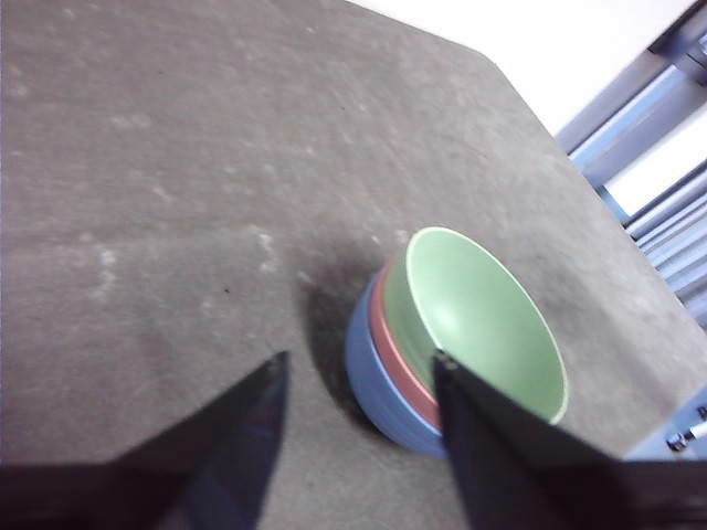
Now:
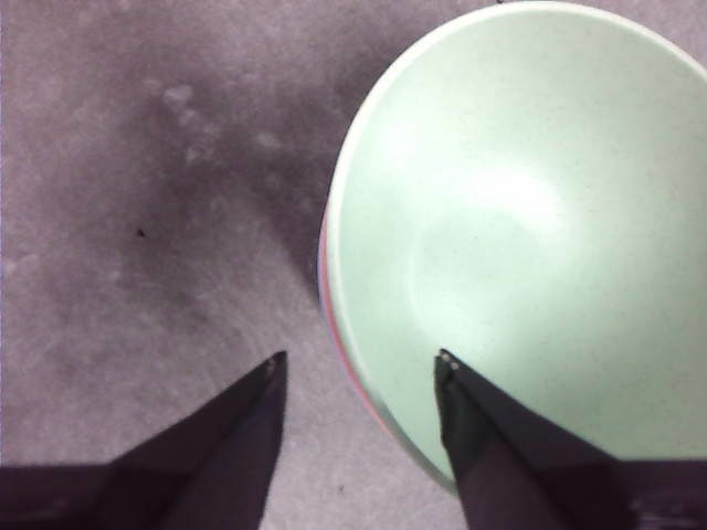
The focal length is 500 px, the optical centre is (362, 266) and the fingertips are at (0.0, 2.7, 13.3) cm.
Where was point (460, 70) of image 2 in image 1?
[425, 256]
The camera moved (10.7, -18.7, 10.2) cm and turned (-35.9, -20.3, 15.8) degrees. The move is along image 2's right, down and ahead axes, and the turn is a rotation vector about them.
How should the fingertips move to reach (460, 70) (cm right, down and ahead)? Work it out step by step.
In image 1: (425, 256)
Lens distortion: small
Without the rotation = (425, 256) rotated by (35.9, 20.3, -15.8) degrees = (611, -201)
Shift in y = -201 − 70 = -271 px
Pixels from centre = -201 − 266 = -467 px
Depth = (focal length × move down − pixels from centre × move ahead) ÷ shift = (500 × (-18.7) − (-467) × 10.2) ÷ (-271) = (-9350 − (-4763.4)) ÷ (-271) = -4586.6 ÷ (-271) = 16.9 cm
Right of the camera = (x − centre x) × depth ÷ focal length = (460 − 362) × 16.9 ÷ 500 = 3.3 cm
Down from the camera = (y − centre y) × depth ÷ focal length = (70 − 266) × 16.9 ÷ 500 = -6.6 cm
Offset = (right, down, depth) − fingertips = (3.3, -6.6, 16.9) − (0.0, 2.7, 13.3) = (3.3, -9.3, 3.6) cm
Is that point where the fingertips would close? no
